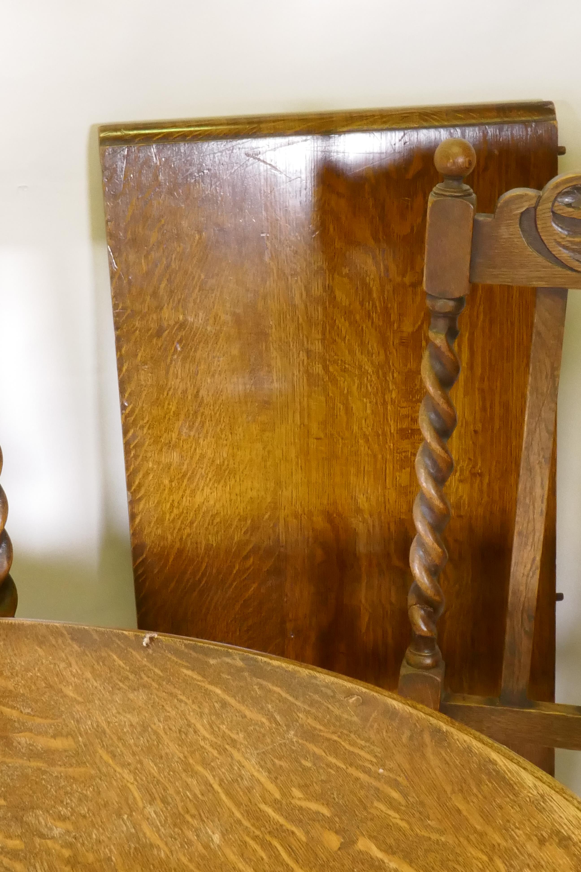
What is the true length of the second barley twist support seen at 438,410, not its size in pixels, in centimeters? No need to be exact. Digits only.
52
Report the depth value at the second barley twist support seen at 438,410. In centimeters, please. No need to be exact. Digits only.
115
